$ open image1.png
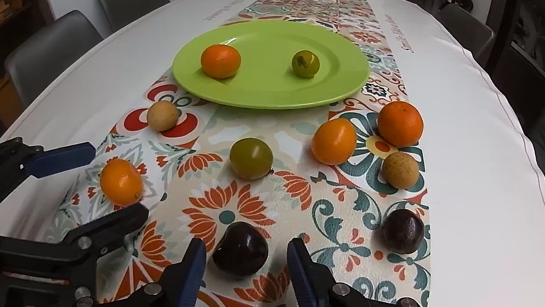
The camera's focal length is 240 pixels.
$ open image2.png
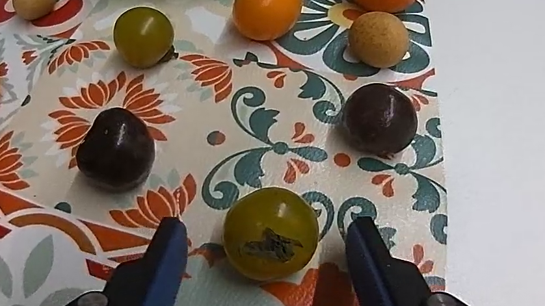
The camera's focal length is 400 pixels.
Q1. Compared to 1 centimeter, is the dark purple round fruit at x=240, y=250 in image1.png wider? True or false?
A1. true

